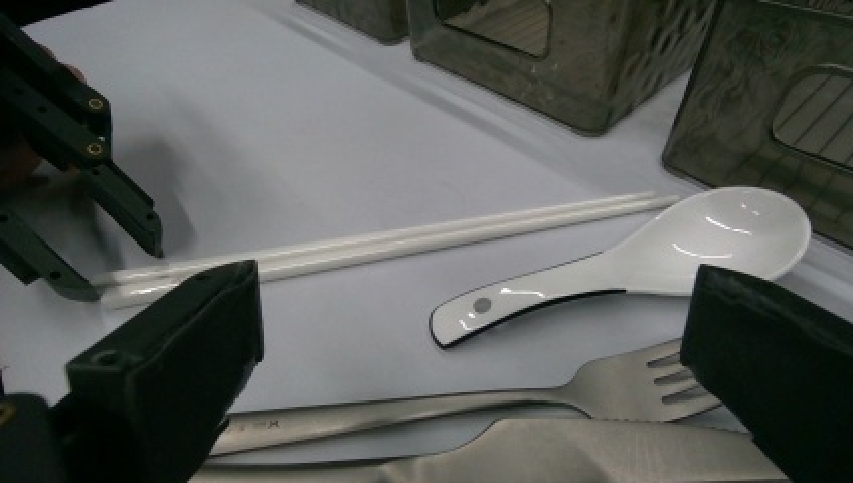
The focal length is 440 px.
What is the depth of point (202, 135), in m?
0.27
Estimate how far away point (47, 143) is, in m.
0.18
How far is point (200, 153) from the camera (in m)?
0.26
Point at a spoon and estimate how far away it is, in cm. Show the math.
Position in the image: (739, 228)
Endpoints: (474, 290), (807, 220)
Size in pixels = sqrt((807 - 474)^2 + (290 - 220)^2) = 340 px
Physical size ≈ 12.2 cm
Depth = focal length * physical size / size in pixels = 440 * 12.2 / 340 = 15.8 cm
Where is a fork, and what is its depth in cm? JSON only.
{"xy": [634, 387], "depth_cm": 14.0}
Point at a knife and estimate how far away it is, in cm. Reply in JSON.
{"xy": [544, 449], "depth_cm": 13.2}
